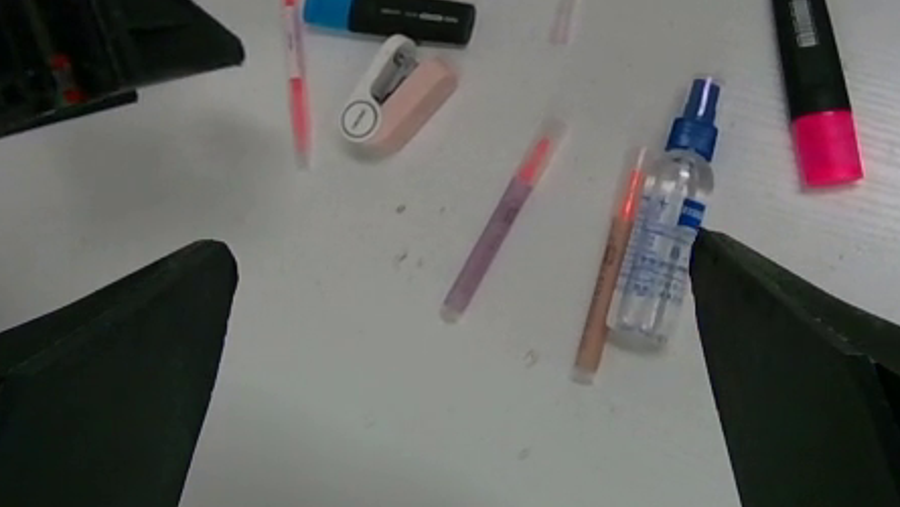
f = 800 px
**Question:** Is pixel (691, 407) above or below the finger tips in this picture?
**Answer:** below

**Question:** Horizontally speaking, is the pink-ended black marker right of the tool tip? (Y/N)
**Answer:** Y

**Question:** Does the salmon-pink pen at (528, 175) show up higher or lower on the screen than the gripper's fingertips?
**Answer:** higher

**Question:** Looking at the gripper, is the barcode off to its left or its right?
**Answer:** right

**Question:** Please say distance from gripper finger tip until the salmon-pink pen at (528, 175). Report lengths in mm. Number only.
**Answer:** 278

